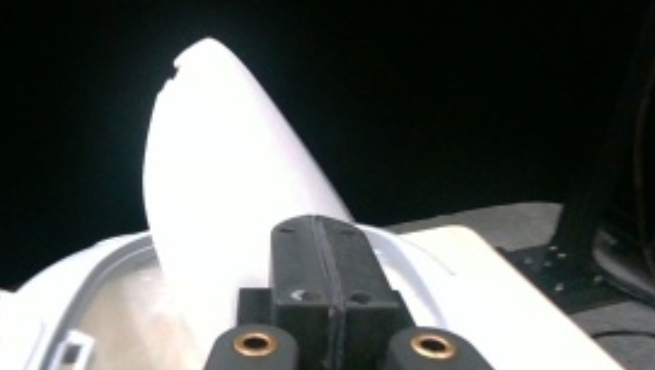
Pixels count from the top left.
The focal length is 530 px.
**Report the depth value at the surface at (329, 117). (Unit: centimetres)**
129.6 cm.

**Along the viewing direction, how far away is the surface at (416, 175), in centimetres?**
146.1 cm.

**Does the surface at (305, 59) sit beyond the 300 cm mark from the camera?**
No.

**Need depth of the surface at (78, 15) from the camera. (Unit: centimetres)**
100.4 cm.

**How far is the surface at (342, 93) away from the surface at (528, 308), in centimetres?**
79.7 cm.

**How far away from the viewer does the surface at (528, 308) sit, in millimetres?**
583 mm.

